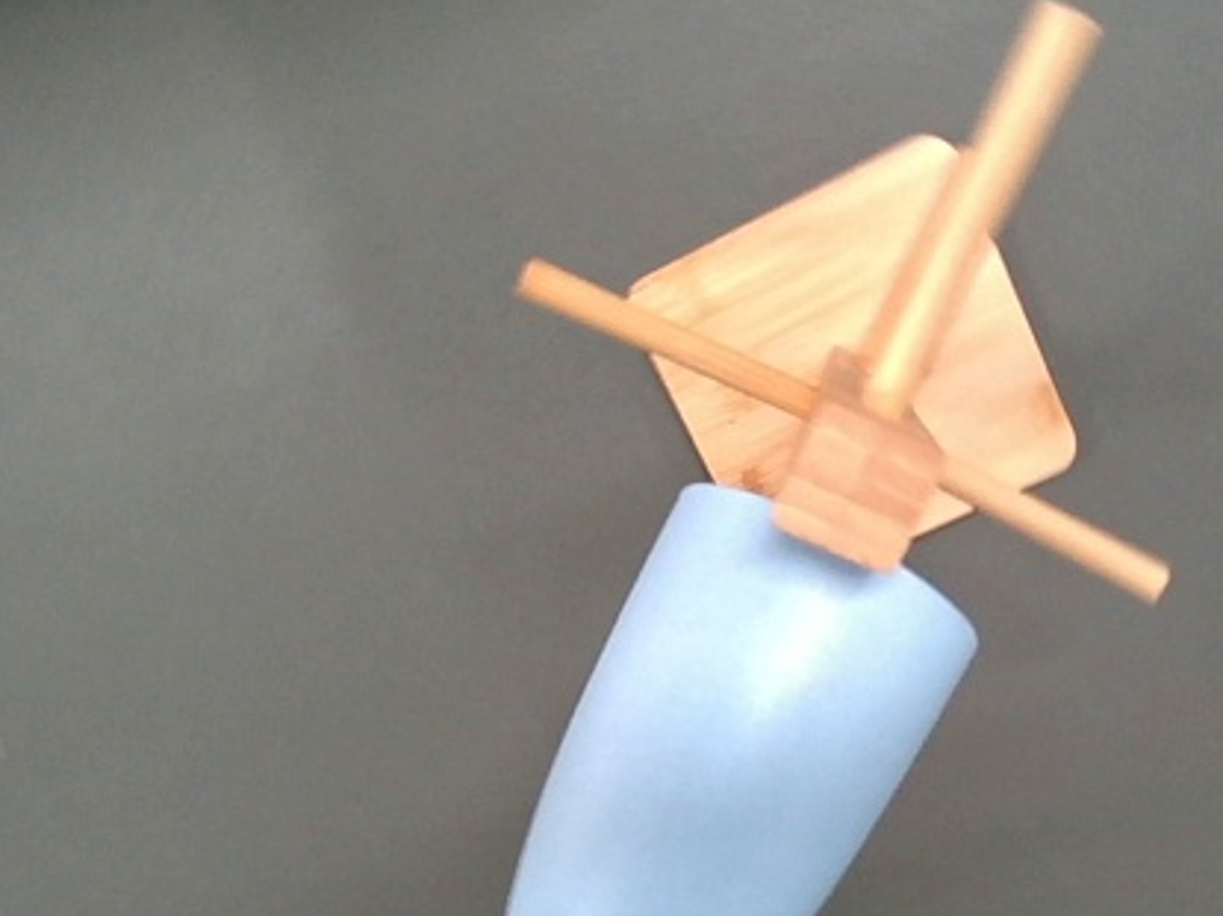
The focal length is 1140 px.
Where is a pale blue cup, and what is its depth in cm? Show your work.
Location: (770, 684)
Endpoints: (582, 699), (861, 841)
Size in the image = sqrt((861 - 582)^2 + (841 - 699)^2) = 313 px
Real size: about 6.7 cm
Distance from the camera = focal length * real size / size in the image = 1140 * 6.7 / 313 = 24.4 cm
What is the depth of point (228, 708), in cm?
58.9
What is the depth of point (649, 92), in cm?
50.5
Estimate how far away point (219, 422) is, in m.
0.550
